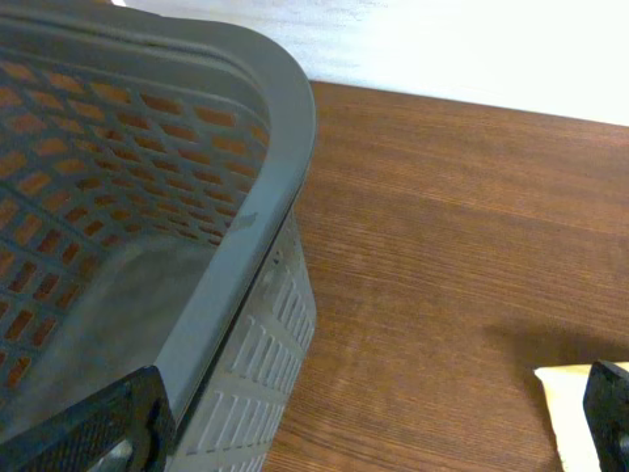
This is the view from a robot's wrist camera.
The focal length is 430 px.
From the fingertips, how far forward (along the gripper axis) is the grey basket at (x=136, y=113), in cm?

20.1 cm along the approach axis.

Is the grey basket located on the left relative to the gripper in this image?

yes

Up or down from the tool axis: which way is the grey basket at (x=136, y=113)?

You'd move up.

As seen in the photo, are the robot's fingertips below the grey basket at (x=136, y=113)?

Yes.

